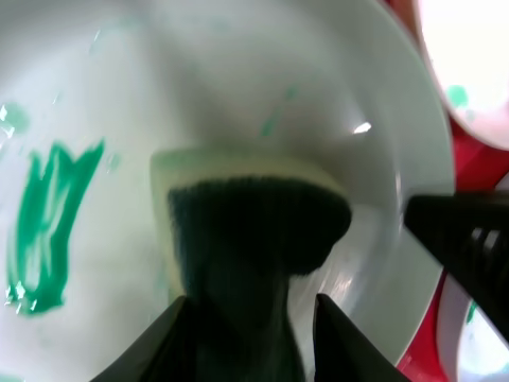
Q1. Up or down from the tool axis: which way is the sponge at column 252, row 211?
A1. up

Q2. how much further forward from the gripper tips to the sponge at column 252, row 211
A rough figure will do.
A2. approximately 2 centimeters

